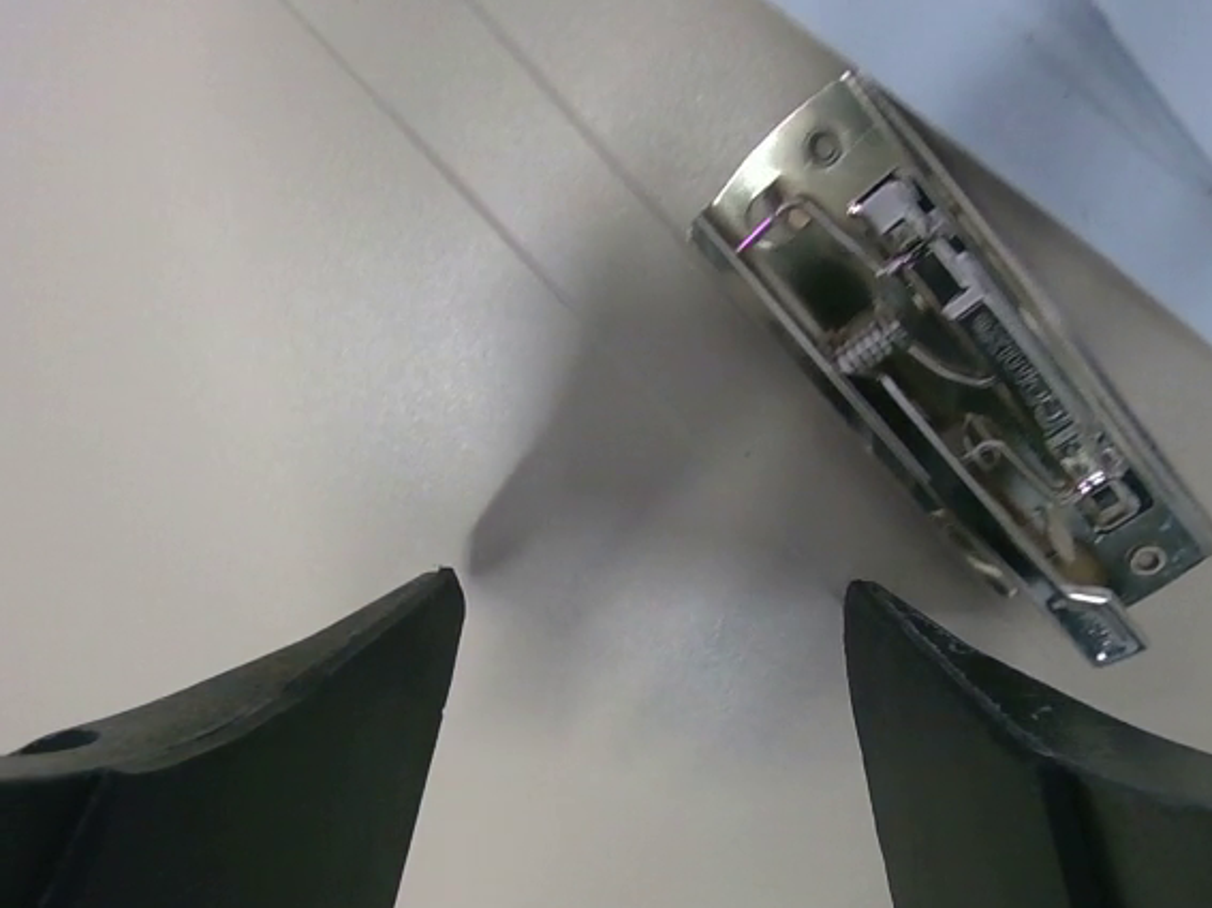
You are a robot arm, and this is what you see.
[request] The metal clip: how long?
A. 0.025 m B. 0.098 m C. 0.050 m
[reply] B
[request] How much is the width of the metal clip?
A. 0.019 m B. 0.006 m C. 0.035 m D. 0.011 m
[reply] C
